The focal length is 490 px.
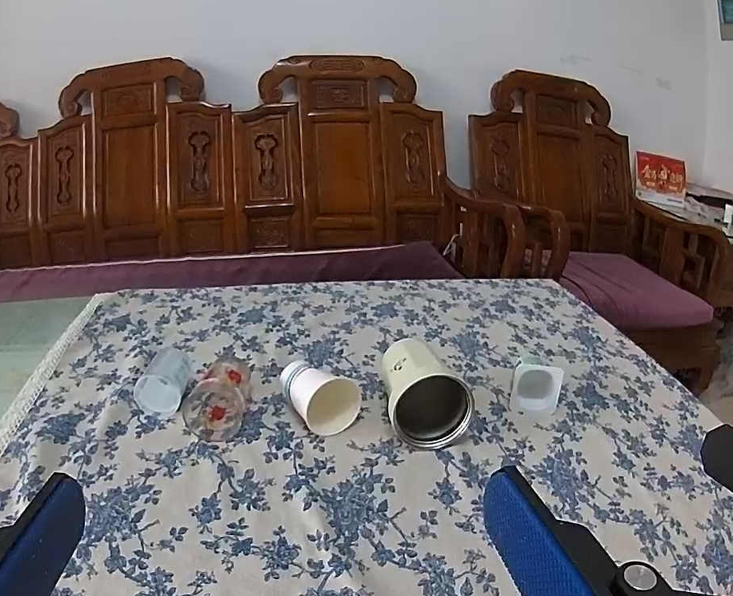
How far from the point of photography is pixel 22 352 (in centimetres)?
65.9

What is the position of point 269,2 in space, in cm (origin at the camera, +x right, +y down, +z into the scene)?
(-28.6, -101.1, 143.8)

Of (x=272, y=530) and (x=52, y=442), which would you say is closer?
(x=272, y=530)

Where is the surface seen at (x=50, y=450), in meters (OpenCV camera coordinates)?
(-0.351, 0.170, 0.451)

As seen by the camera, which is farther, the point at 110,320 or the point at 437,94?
the point at 437,94

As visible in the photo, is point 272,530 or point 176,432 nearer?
point 272,530

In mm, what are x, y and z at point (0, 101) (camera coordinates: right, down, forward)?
(-1304, -774, 1341)

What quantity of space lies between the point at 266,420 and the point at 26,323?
567 millimetres

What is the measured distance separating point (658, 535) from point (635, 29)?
2.05m

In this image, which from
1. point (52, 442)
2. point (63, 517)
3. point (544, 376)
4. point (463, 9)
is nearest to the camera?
point (63, 517)

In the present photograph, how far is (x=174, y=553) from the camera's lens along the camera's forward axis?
1.166 ft

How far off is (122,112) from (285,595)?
158.0 cm

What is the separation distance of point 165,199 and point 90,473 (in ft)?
4.04

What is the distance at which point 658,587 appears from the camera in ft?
0.22

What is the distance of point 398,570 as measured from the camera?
36.6cm

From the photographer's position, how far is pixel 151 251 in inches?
59.15

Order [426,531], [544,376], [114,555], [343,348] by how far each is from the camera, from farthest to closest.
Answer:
[343,348], [544,376], [426,531], [114,555]

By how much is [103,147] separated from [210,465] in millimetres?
1385

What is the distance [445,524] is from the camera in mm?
418

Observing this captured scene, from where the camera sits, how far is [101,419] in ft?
1.69

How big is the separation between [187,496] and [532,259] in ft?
3.35

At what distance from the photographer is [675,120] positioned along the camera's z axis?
1.75 meters

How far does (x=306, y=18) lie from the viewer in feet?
4.84
